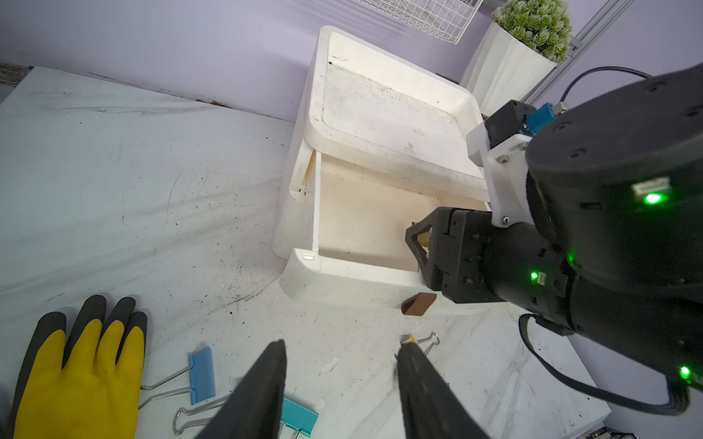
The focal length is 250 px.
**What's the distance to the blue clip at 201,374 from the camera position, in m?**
It's roughly 0.298m from the lens.

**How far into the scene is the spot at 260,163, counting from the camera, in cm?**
It's roughly 53.2cm from the lens.

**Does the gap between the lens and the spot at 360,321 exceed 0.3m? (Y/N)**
Y.

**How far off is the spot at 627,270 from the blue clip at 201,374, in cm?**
About 38.3cm apart.

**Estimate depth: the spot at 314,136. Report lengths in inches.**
Depth: 10.0in.

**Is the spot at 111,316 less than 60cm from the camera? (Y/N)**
Y.

